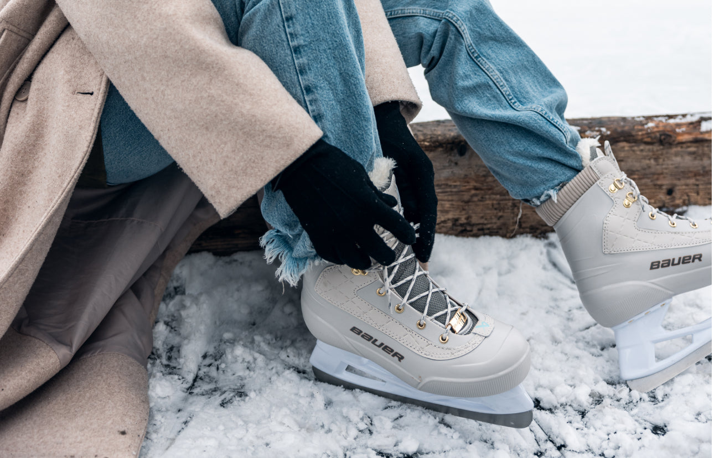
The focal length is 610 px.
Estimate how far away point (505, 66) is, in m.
0.721
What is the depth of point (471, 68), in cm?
71.9
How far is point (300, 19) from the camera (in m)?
0.550
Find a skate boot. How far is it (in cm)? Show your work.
Pixel: (413, 342)
Edge pixels: (304, 286), (531, 401)
Apparent size = √((531 - 304)² + (401 - 286)²) = 254 px
Real size ≈ 28.0 cm
Distance = focal length · real size / apparent size = 610 · 28.0 / 254 = 67.2 cm
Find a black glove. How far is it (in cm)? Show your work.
Pixel: (410, 174)
Edge pixels: (387, 103), (428, 260)
Apparent size = √((428 - 387)² + (260 - 103)²) = 162 px
Real size ≈ 17.3 cm
Distance = focal length · real size / apparent size = 610 · 17.3 / 162 = 65.1 cm
